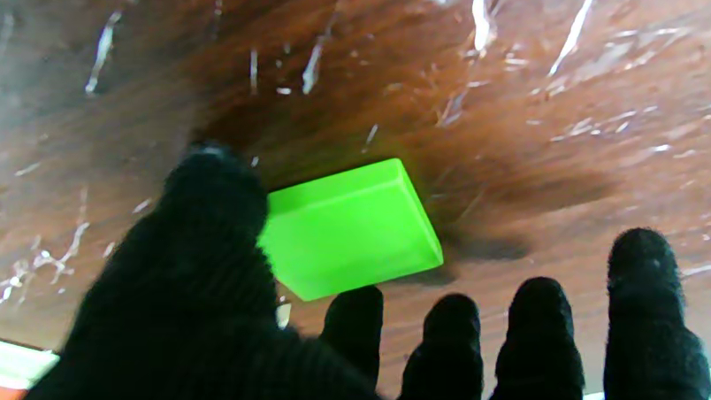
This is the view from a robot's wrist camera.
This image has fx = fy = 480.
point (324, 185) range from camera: 13 cm.
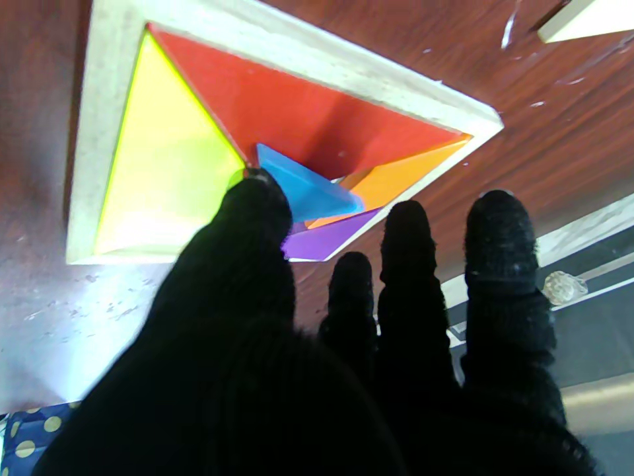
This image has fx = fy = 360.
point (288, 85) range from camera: 11 cm.
